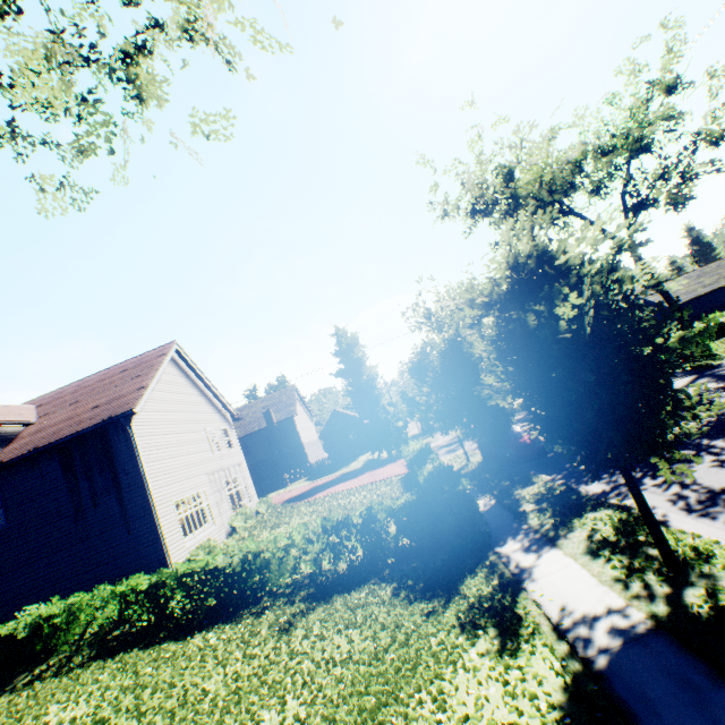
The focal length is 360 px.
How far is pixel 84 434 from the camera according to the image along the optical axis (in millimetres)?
15164

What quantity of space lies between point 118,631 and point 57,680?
1.66m

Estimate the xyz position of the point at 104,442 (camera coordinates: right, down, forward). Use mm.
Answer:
(-10897, 3377, 15328)

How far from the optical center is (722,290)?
31.4 m

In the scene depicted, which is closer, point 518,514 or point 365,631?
point 365,631

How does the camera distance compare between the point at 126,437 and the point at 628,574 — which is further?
the point at 126,437

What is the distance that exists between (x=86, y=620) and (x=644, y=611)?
15018 millimetres

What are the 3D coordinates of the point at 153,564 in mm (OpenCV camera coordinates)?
(-8342, 8071, 14469)

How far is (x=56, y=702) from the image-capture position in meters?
7.94

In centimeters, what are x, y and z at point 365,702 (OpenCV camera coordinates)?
(4, 513, 546)

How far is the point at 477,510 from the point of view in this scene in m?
9.60

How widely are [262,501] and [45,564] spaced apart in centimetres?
1095

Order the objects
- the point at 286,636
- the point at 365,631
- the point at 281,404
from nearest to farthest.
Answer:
1. the point at 365,631
2. the point at 286,636
3. the point at 281,404

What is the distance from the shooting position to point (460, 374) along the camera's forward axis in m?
13.3

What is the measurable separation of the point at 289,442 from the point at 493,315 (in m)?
38.7

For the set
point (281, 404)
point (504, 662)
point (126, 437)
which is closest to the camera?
point (504, 662)

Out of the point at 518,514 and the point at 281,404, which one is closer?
the point at 518,514

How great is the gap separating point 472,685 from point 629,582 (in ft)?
10.2

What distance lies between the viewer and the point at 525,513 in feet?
33.9

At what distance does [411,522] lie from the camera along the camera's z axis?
1039cm

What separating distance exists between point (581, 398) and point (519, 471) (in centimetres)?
1034

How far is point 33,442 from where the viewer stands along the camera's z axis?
15875mm

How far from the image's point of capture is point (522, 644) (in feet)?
18.7
